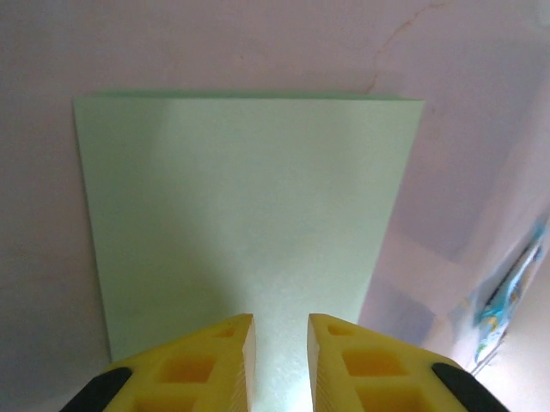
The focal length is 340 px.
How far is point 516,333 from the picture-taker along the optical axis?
0.60 m

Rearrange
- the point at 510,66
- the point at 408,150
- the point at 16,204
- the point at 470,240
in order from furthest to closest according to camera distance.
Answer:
the point at 470,240, the point at 510,66, the point at 408,150, the point at 16,204

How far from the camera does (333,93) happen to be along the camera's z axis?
0.10 meters

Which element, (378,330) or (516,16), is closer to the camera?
(516,16)

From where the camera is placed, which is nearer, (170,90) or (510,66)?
(170,90)

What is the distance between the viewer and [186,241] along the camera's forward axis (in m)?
0.08

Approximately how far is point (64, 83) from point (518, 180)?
0.29m

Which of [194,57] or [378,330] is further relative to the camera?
[378,330]

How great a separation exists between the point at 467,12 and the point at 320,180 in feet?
0.28

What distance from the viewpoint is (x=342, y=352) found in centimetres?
6.9

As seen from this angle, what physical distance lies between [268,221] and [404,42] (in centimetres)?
7.0

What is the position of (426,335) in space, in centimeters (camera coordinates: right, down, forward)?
(11.8, 10.2, 26.2)

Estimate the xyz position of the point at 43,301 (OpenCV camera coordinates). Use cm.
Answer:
(-4.7, 1.9, 6.7)

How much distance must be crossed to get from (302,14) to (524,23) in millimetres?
136

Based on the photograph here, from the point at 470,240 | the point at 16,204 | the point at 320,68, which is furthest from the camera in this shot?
the point at 470,240

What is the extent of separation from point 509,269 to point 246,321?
1.278 ft

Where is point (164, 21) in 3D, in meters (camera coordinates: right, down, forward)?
(-0.020, -0.033, 0.061)

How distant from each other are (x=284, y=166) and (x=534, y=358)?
2.376 feet

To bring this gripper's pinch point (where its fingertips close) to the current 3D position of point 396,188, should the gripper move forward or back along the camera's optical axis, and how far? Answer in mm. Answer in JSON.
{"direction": "forward", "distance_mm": 44}

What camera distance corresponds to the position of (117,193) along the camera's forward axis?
68mm

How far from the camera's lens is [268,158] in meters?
0.09

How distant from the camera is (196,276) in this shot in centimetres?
9.0

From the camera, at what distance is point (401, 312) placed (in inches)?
8.04

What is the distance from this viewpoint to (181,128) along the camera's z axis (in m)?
0.07

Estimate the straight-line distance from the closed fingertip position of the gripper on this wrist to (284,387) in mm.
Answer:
70

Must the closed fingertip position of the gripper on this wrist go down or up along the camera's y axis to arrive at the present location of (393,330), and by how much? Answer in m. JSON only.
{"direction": "down", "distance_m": 0.042}

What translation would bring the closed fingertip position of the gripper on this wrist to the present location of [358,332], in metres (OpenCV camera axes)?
(0.018, -0.006, -0.016)
